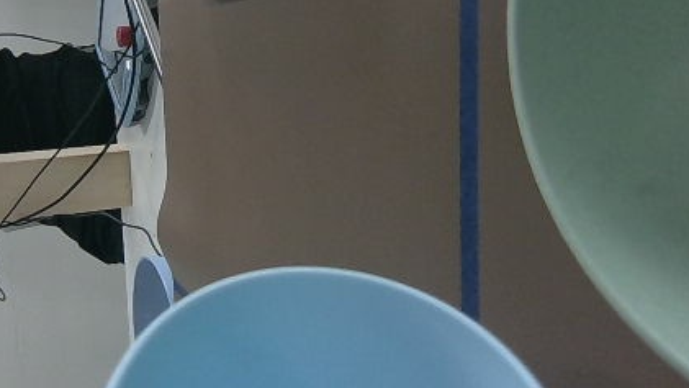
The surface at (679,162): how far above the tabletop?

~2.7 centimetres

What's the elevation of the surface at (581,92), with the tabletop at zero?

~4.6 centimetres

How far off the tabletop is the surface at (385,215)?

~0.0 centimetres

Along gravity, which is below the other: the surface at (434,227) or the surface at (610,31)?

The surface at (434,227)

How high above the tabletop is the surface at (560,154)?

~5.3 centimetres

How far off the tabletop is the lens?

~17.5 centimetres

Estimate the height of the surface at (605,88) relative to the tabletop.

~4.0 centimetres

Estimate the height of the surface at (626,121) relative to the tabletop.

~3.7 centimetres

